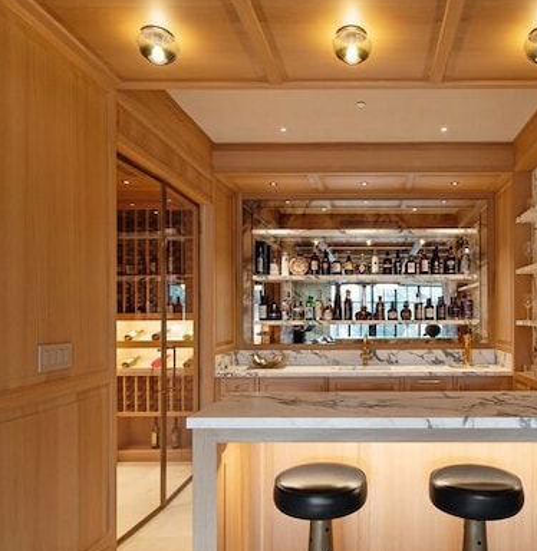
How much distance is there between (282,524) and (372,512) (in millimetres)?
394

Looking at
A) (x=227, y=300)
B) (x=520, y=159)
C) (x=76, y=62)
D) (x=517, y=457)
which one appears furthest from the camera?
(x=227, y=300)

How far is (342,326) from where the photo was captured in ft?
16.1

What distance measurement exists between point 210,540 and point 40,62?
210 cm

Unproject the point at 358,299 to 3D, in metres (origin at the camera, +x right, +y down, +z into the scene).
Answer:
(0.89, 0.24, 4.92)

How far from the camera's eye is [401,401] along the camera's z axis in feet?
6.50

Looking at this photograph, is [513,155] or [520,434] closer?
[520,434]

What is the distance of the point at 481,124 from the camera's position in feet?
12.5

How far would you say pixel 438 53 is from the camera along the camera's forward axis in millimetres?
2370

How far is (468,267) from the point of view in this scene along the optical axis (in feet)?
15.8

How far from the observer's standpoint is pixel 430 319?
4.78 metres

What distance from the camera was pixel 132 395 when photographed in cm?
426

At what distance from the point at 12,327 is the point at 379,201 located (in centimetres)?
361

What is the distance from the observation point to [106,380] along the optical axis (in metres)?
2.89

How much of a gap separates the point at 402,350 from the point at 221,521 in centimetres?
326

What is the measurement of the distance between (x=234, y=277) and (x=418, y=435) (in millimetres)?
3441

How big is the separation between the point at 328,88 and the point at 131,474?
3.27m

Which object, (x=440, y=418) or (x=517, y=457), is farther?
(x=517, y=457)

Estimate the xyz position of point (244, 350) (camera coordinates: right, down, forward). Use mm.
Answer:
(-210, 746, 4982)

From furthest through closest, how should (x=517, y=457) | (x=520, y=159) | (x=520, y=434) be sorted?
(x=520, y=159), (x=517, y=457), (x=520, y=434)

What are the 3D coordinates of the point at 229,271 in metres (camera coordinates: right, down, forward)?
(-0.34, -0.02, 4.86)

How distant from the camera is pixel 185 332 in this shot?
4276 millimetres

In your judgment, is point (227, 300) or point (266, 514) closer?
point (266, 514)
